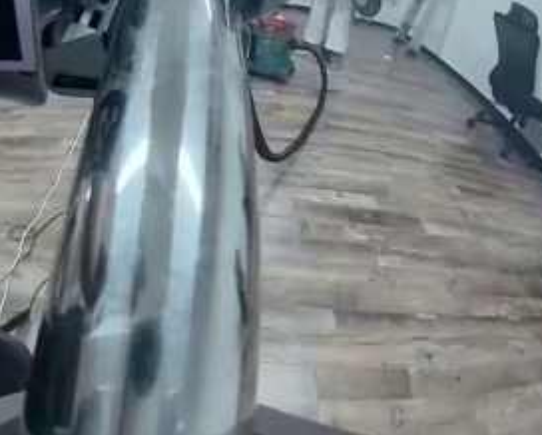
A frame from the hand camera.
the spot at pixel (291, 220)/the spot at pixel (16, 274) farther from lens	The spot at pixel (291, 220).
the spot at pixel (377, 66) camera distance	3.09 m.
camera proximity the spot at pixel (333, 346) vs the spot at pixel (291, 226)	The spot at pixel (333, 346).
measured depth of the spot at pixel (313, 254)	1.24 m.
